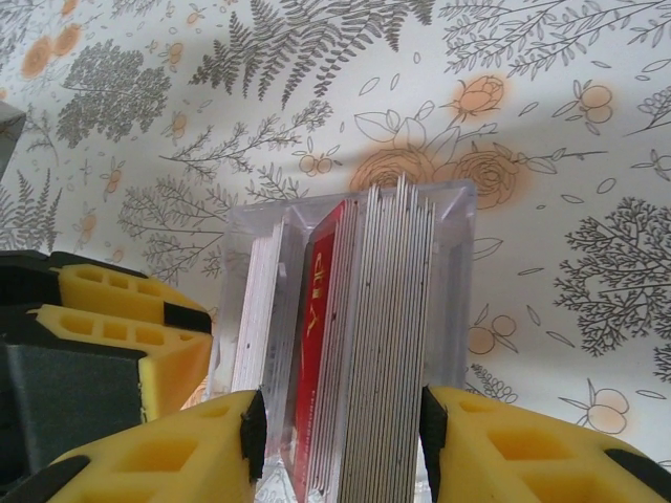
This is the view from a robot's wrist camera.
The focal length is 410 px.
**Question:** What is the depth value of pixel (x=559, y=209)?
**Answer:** 15.8 centimetres.

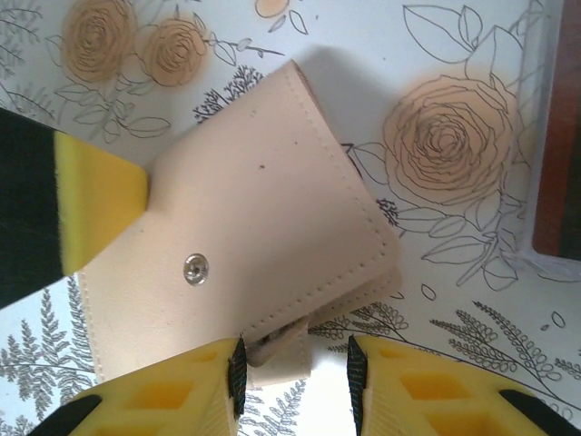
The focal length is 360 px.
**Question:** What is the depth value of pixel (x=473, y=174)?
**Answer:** 10.5 centimetres.

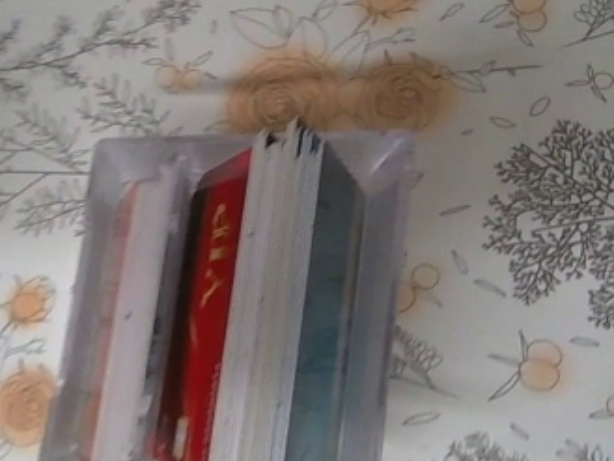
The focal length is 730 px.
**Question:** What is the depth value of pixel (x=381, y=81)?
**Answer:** 25.4 centimetres.

